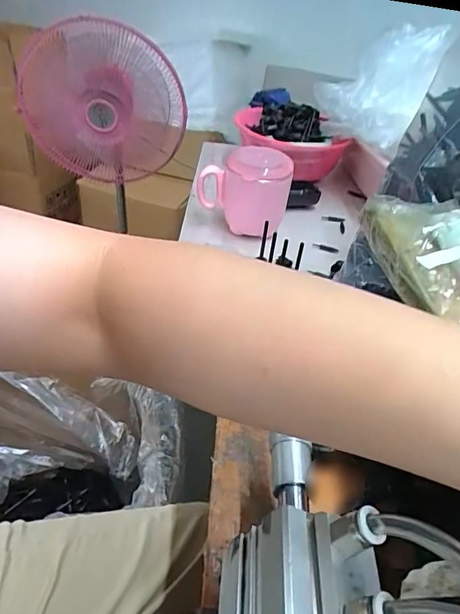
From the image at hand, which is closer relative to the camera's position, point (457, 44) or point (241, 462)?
point (241, 462)

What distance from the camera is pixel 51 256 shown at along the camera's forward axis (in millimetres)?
195

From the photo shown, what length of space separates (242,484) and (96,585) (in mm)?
184

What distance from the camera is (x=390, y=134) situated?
1.859 feet

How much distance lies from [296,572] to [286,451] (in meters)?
0.072

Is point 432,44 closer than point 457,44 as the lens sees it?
No

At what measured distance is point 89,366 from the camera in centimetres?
21.0

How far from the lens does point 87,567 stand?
391 mm

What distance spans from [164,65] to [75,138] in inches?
10.20

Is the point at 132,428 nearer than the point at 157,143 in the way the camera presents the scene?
Yes

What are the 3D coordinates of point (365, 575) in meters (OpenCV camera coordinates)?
(0.055, 0.108, 0.182)

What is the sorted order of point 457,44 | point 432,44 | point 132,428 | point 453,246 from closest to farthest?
point 453,246, point 457,44, point 432,44, point 132,428

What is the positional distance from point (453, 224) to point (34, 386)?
0.675m

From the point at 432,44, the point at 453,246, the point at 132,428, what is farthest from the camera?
the point at 132,428

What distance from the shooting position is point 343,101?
24.24 inches

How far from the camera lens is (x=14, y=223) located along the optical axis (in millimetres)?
198

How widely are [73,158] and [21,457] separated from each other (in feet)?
2.093

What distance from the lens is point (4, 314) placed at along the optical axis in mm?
197

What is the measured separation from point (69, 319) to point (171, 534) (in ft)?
1.069

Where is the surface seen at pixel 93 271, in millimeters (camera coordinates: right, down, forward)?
(-58, -15, 192)

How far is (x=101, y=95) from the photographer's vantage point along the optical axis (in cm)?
90.2

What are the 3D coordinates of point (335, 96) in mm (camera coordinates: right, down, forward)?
(146, -291, 625)

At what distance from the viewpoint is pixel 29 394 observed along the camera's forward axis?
74.3cm
